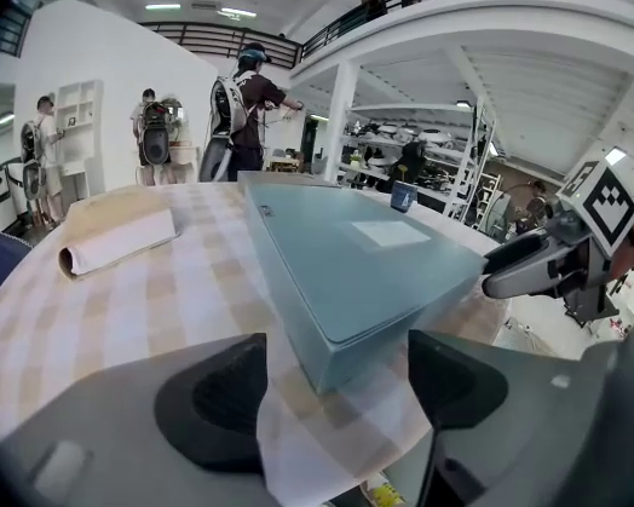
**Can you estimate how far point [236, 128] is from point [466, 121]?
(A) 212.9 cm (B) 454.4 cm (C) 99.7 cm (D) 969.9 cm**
(A)

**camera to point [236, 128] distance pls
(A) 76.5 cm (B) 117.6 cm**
(B)

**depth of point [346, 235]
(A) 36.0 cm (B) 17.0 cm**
(B)

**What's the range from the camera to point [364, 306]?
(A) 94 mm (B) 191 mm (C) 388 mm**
(A)

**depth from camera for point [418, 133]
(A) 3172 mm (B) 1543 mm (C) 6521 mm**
(B)

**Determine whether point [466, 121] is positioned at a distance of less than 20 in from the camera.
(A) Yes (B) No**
(B)

